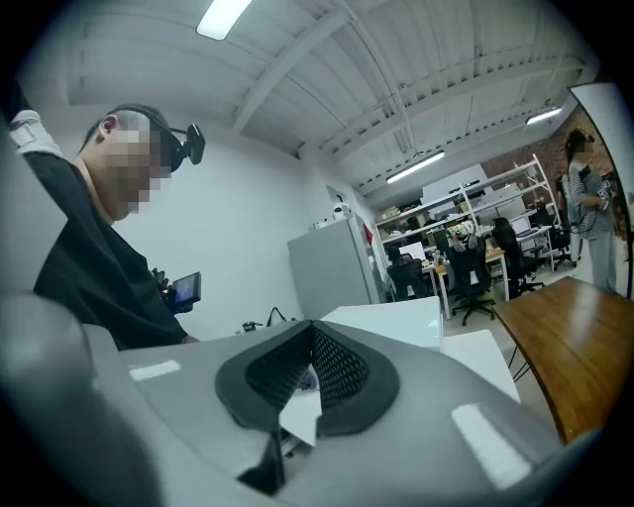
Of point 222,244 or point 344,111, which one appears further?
point 344,111

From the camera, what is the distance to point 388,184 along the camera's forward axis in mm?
3120

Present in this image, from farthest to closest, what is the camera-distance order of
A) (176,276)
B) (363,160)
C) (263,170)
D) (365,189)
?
(365,189) > (363,160) > (263,170) > (176,276)

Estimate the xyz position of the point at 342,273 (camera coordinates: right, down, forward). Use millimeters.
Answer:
(159, 144, 915)

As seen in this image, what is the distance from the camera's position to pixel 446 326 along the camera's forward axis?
1.446m

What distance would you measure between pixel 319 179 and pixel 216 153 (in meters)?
1.084

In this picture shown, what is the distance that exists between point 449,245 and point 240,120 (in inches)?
102.48

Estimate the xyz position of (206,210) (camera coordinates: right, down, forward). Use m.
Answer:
(-0.712, -0.260, 0.832)

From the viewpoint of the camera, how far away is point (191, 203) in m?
0.766

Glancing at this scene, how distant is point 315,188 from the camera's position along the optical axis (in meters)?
1.669

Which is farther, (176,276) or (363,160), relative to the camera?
(363,160)

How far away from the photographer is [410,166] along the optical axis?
2.138 meters

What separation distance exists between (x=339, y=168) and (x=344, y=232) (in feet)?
5.686

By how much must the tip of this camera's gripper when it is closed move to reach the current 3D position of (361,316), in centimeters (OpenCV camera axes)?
(17.1, 18.9, 40.9)

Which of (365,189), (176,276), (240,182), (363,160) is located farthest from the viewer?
(365,189)

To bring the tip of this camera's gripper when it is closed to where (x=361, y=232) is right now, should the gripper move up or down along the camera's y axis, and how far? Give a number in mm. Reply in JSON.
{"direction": "up", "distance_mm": 164}

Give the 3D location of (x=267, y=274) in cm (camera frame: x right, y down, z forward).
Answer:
(-35.0, 17.5, 104.9)

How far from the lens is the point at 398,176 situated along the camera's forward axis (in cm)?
233.1

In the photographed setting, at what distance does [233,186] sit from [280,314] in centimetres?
102.6

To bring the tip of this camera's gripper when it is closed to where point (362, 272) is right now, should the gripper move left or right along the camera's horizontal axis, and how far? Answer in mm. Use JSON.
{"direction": "right", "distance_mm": 273}

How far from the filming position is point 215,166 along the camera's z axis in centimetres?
93.7

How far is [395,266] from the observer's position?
2.013m

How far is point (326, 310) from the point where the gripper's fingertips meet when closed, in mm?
940

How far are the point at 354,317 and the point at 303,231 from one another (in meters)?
1.077

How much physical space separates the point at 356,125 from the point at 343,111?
282 mm

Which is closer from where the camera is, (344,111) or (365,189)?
(344,111)

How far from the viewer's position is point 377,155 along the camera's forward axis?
7.604ft
